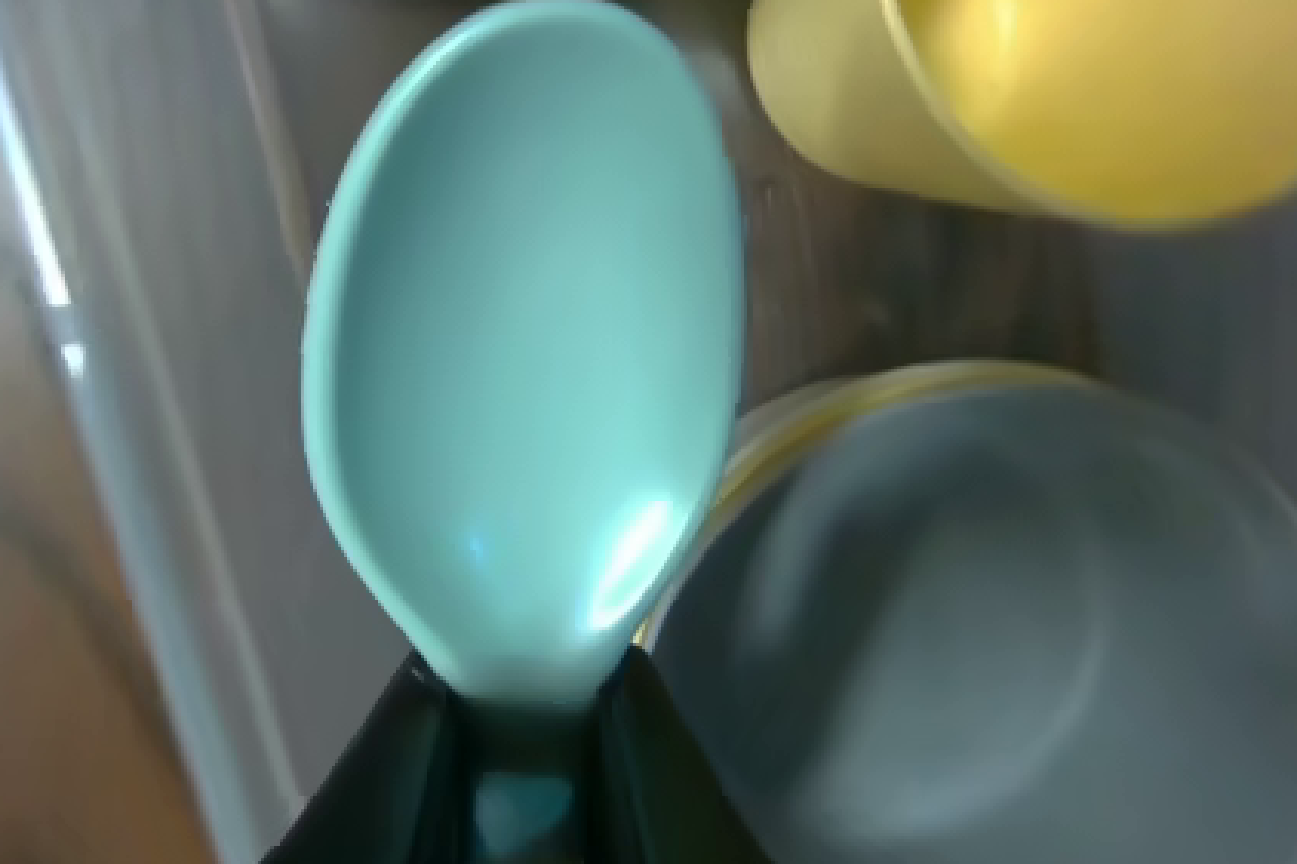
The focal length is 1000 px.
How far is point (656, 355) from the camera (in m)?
0.077
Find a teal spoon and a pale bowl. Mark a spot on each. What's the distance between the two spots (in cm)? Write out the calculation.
Teal spoon: at (527, 441), depth ≈ 7.8 cm
Pale bowl: at (1018, 644), depth ≈ 19.5 cm
Gap in the image plane ≈ 10.9 cm
Depth gap = 19.5 - 7.8 = 11.7 cm
Distance = √(gap in the image plane² + depth gap²) = √(10.9² + 11.7²) = 16.0 cm
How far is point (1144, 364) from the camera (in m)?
0.218
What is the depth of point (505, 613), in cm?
7.8
